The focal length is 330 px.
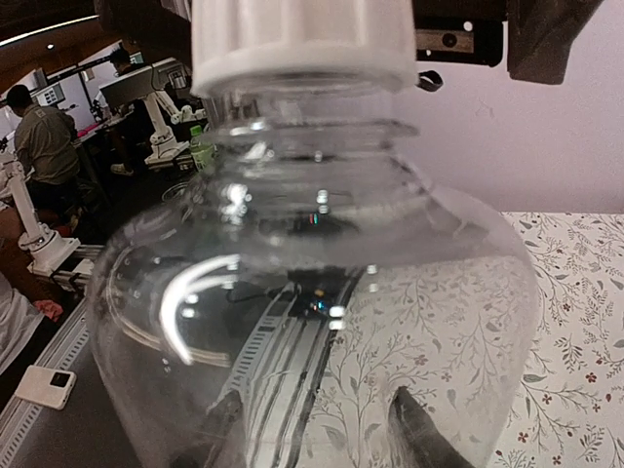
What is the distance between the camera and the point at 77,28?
3.15m

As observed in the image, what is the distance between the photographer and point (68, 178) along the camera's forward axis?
2.10m

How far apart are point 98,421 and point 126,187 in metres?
3.42

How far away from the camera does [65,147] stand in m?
2.01

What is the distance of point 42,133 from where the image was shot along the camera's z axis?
5.746 ft

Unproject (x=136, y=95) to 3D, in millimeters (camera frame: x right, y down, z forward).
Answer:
(-523, -406, 833)

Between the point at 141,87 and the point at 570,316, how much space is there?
1.12 meters

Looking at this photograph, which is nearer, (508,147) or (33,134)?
(508,147)

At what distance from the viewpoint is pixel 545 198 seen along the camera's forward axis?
63.1 centimetres

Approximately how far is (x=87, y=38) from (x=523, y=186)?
516.6 centimetres

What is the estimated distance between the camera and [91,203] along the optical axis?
2.72 meters

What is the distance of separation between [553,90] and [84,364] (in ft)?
3.42

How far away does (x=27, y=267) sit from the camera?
0.75 m

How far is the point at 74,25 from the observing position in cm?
309.6

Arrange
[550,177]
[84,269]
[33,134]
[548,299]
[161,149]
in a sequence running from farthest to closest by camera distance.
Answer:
[33,134], [161,149], [84,269], [550,177], [548,299]

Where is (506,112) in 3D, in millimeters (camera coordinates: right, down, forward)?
(384, -238, 556)

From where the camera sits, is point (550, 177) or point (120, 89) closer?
point (550, 177)
